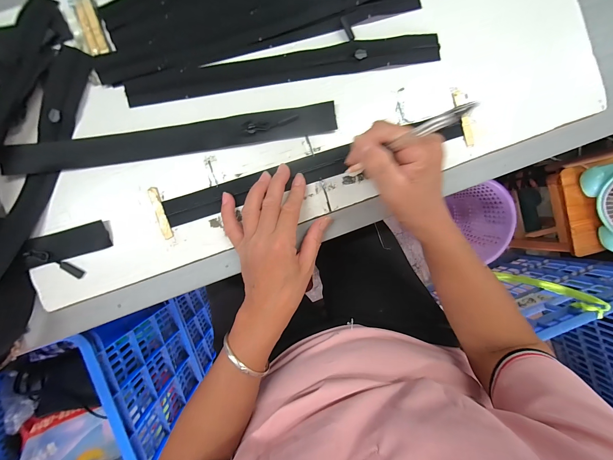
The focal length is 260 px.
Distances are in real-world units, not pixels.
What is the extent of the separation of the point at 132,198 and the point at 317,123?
8.77 inches

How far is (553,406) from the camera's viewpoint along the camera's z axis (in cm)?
21.9

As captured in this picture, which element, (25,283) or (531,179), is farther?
(531,179)

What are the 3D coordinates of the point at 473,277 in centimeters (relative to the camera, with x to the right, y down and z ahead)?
(18.5, 5.3, 29.2)

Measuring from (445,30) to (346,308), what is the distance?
0.380 meters

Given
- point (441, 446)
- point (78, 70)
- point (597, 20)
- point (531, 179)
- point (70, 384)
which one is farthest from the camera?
point (531, 179)

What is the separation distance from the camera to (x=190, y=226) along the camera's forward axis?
298 mm

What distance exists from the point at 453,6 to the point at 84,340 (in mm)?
707

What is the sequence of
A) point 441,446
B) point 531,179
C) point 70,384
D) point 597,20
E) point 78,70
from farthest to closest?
1. point 531,179
2. point 70,384
3. point 597,20
4. point 78,70
5. point 441,446

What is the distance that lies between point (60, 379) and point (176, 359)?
0.797ft

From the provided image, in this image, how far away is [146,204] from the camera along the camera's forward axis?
0.293 meters

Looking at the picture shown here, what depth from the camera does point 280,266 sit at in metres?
0.257

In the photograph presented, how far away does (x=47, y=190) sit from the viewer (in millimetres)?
287

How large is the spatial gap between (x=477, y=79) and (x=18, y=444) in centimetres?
112.7

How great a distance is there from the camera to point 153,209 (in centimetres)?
29.3

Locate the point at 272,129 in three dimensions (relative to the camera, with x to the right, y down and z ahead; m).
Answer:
(-0.038, -0.112, 0.294)

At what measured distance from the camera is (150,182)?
295 mm

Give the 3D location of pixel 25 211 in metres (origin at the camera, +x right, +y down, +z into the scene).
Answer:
(-0.301, -0.020, 0.282)

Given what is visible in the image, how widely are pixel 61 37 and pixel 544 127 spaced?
55.6 cm

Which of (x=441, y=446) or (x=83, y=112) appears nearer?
(x=441, y=446)

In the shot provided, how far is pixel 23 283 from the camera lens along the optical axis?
11.07 inches

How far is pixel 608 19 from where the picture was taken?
1.133 ft

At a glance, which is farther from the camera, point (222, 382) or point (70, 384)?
point (70, 384)
